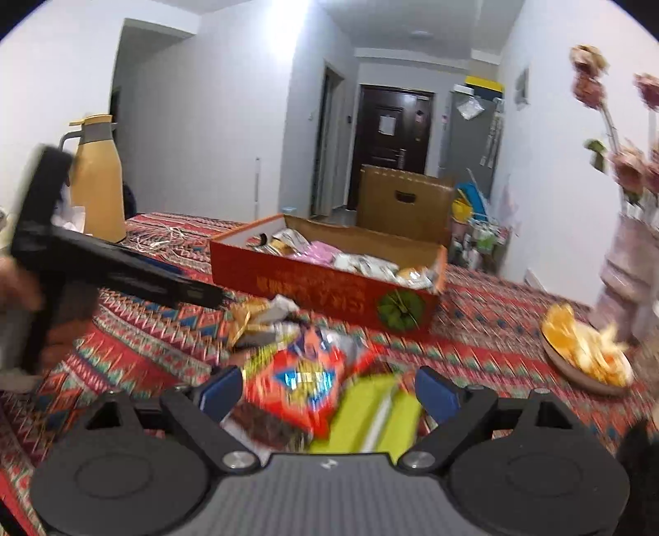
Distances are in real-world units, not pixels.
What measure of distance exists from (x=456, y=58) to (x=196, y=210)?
408.9 centimetres

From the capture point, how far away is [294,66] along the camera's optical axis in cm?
227.4

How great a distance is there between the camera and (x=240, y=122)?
258.5 centimetres

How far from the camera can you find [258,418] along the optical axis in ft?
0.732

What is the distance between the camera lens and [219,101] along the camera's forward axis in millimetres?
2540

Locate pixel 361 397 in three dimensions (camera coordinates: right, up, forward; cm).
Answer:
(2.3, -7.7, 23.0)

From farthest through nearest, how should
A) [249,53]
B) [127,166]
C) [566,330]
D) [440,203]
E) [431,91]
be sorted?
1. [431,91]
2. [127,166]
3. [249,53]
4. [440,203]
5. [566,330]

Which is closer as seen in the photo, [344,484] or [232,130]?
[344,484]

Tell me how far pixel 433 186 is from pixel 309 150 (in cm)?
246.3

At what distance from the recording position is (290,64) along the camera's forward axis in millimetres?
2210

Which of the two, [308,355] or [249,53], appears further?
[249,53]

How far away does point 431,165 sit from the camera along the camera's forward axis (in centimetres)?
419.4

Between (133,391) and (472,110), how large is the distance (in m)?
3.161

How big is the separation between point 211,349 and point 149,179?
13.014 feet

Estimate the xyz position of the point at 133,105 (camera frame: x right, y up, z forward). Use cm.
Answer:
(-264.3, 257.1, 284.7)

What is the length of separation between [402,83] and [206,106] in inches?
114.53

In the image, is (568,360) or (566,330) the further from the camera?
(566,330)

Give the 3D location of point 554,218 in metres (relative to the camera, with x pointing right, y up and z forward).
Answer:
(0.982, 0.347, 1.052)

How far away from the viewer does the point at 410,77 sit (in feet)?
11.895

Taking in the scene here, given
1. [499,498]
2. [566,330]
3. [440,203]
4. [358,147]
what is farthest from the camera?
[358,147]

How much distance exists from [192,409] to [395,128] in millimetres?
4908

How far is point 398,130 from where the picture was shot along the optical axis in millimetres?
4102

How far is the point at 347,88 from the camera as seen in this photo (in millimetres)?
3683
